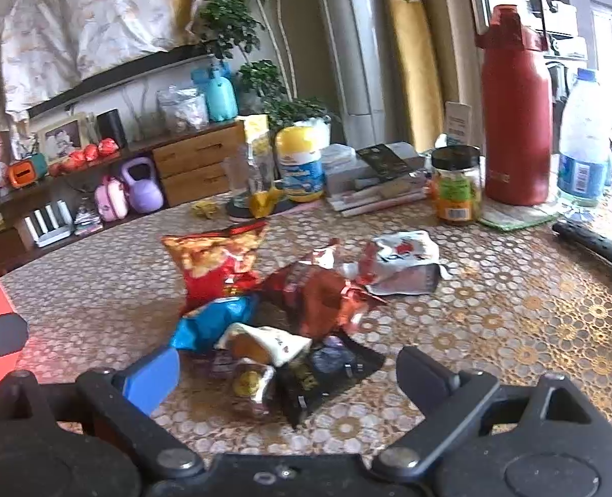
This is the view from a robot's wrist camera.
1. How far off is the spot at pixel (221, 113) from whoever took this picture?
160.8 cm
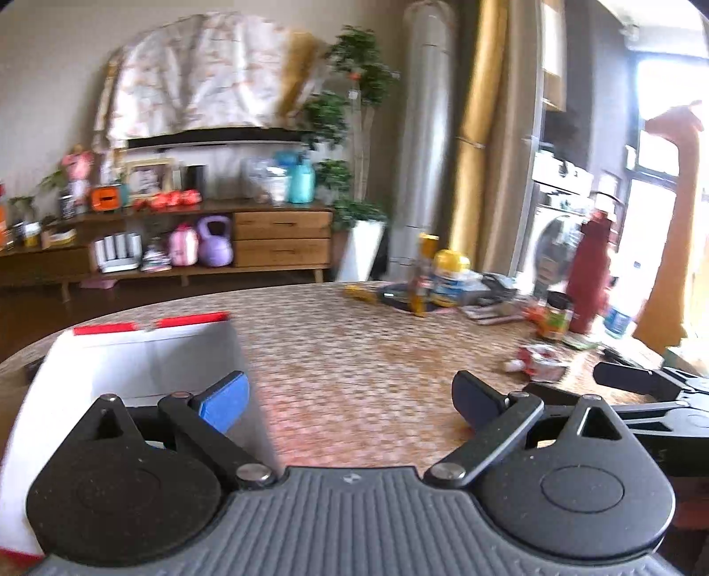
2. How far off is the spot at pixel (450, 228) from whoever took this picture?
169.0 cm
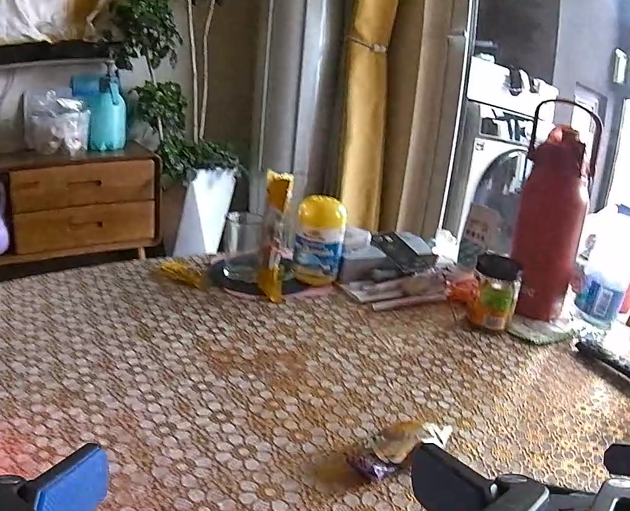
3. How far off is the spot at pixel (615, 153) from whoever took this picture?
242.1 cm
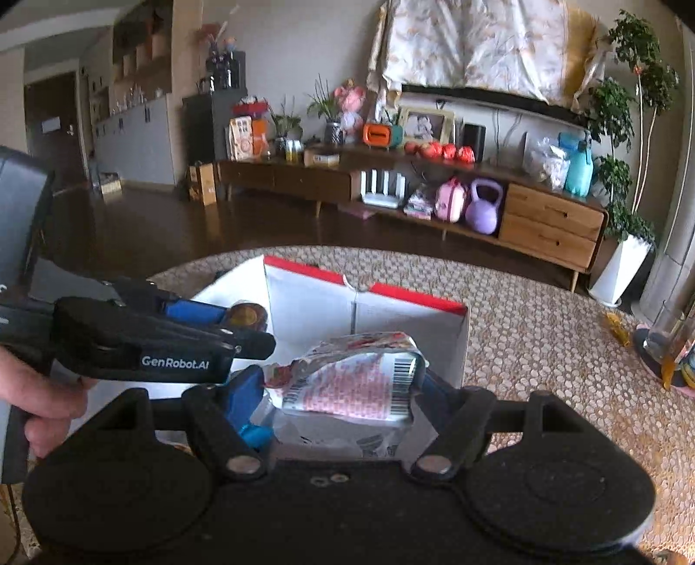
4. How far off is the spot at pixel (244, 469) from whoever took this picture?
5.2 cm
